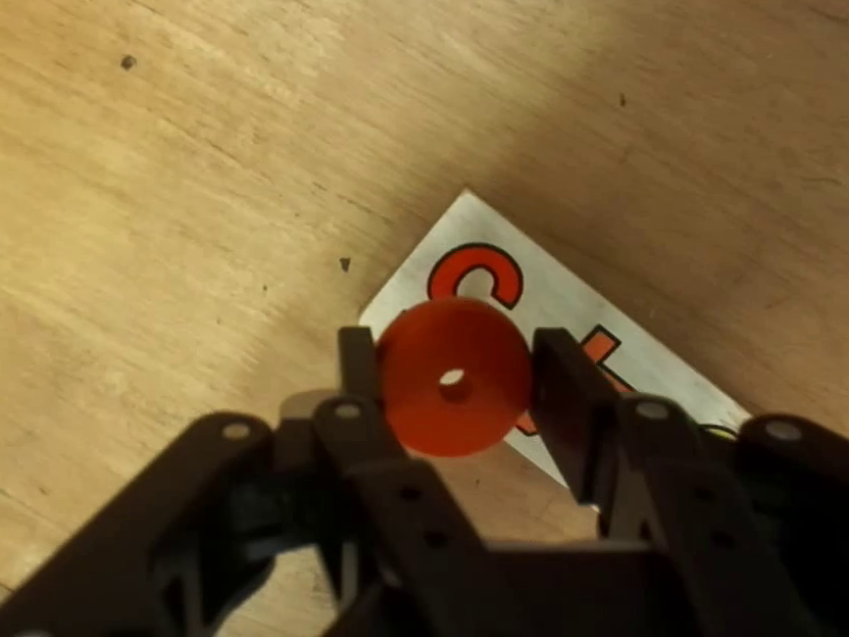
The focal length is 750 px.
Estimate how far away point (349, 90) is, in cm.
22.6
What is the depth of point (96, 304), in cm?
25.5
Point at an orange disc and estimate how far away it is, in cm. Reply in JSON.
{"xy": [451, 347], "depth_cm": 16.3}
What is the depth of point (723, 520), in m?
0.091
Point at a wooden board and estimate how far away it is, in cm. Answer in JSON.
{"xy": [11, 237], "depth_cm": 25.3}
